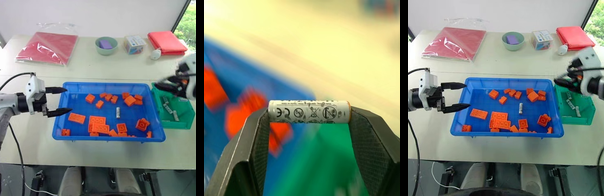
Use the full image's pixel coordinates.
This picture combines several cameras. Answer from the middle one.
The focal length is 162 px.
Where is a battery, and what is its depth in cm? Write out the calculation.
Location: (309, 112)
Edge pixels: (267, 111), (350, 112)
Apparent size = sqrt((350 - 267)^2 + (112 - 111)^2) = 83 px
Real size: about 4.7 cm
Distance = focal length * real size / apparent size = 162 * 4.7 / 83 = 9.2 cm
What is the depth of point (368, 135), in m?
0.071
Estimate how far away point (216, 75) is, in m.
0.234
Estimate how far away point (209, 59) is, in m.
0.248
